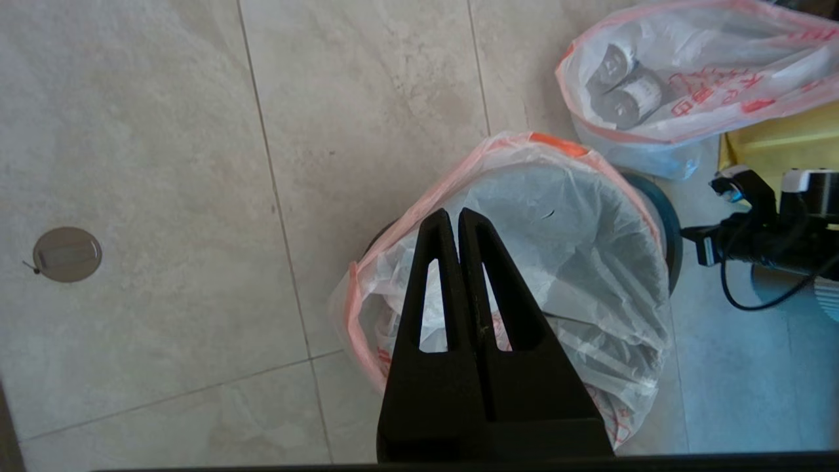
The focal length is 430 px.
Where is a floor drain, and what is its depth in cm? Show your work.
Position in the image: (67, 255)
Edge pixels: (67, 227), (67, 282)
Span in the image = 282 - 227 = 55 px
Physical span ≈ 6.0 cm
Distance from the camera = focal length * physical span / span in the image = 430 * 6.0 / 55 = 46.9 cm
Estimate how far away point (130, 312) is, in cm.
47.8
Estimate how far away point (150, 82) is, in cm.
48.4
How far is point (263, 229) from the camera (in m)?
0.525
